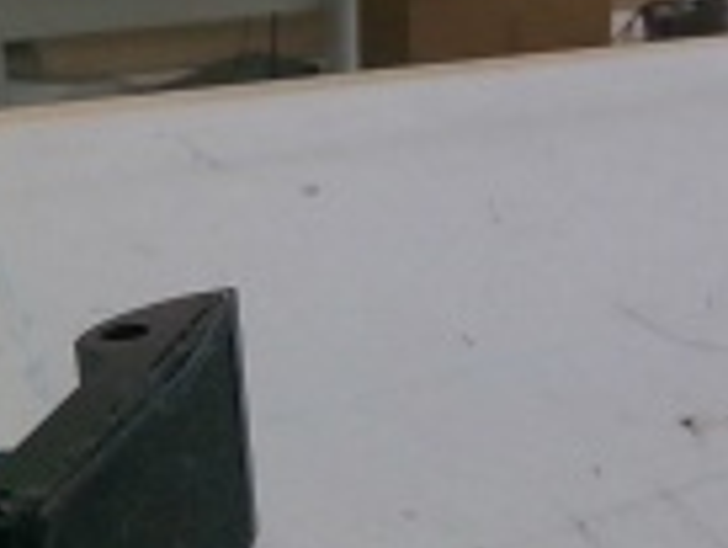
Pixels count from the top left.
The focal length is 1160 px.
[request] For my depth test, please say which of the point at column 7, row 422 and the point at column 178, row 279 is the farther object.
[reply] Between the point at column 7, row 422 and the point at column 178, row 279, the greater distance from the camera belongs to the point at column 178, row 279.
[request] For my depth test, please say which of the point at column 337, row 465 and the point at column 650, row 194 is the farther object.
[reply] Between the point at column 337, row 465 and the point at column 650, row 194, the greater distance from the camera belongs to the point at column 650, row 194.
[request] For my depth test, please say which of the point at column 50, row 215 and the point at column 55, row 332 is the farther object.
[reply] Between the point at column 50, row 215 and the point at column 55, row 332, the greater distance from the camera belongs to the point at column 50, row 215.
